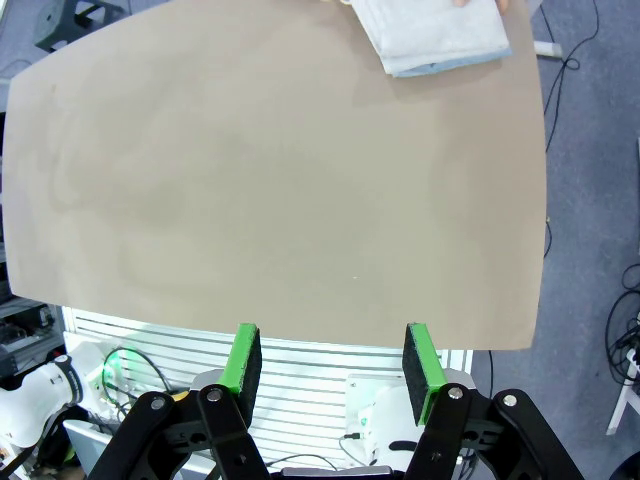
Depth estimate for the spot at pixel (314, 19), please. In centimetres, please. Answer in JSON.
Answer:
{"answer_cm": 47.5}
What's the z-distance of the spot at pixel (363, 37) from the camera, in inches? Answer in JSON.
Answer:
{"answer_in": 18.3}
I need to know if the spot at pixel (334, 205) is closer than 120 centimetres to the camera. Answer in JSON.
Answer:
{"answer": true}
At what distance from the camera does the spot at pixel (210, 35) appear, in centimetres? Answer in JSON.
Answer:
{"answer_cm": 51.3}
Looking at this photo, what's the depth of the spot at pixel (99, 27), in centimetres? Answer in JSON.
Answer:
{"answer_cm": 148.1}
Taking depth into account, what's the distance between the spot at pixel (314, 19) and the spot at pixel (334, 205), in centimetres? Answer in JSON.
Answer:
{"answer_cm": 29.0}
